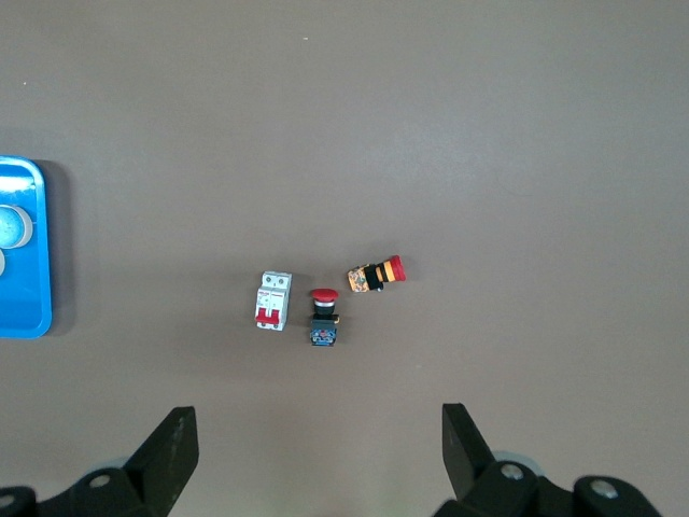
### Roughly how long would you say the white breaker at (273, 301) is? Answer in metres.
0.079 m

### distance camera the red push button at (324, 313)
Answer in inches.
23.4 in

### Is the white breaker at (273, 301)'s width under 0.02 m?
no

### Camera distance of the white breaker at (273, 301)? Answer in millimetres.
555 mm

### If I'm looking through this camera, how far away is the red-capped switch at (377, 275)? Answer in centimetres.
58.3 cm

